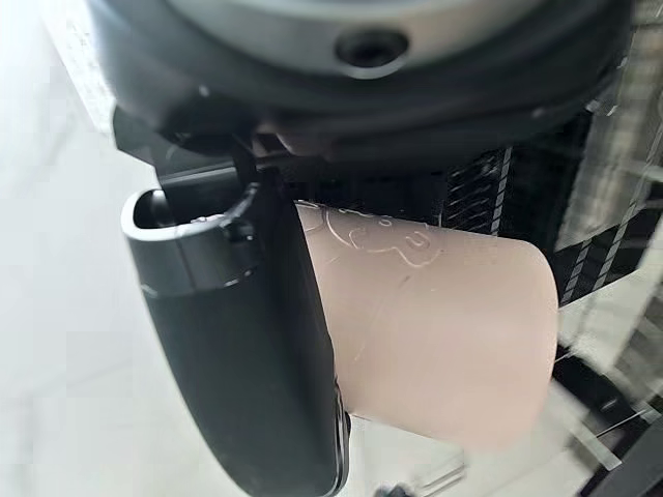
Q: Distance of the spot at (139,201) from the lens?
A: Looks like 6.1 cm.
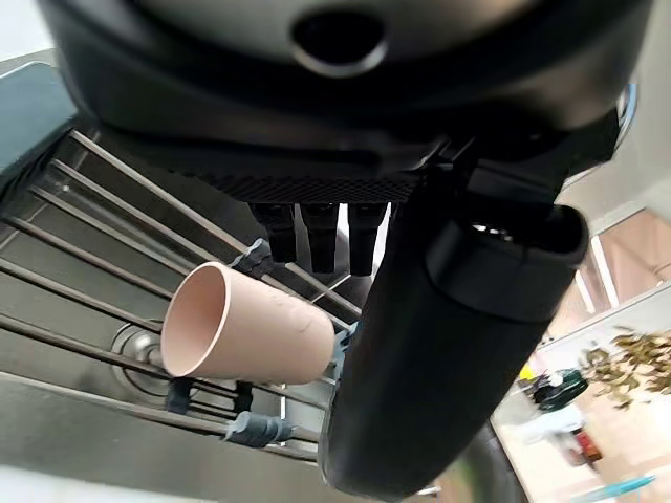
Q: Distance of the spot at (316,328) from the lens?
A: Looks like 28.2 cm.
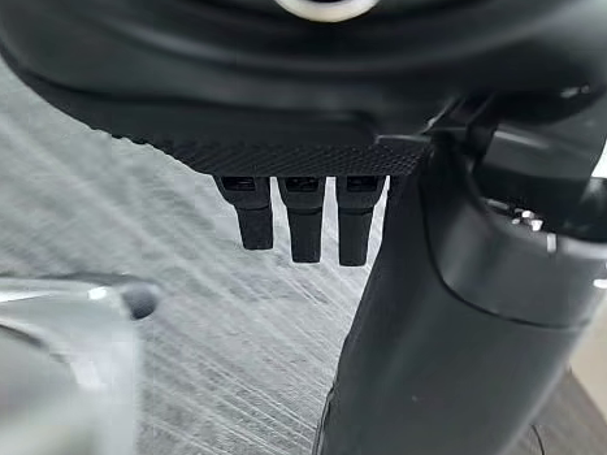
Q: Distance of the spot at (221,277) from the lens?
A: Looks like 61.5 cm.
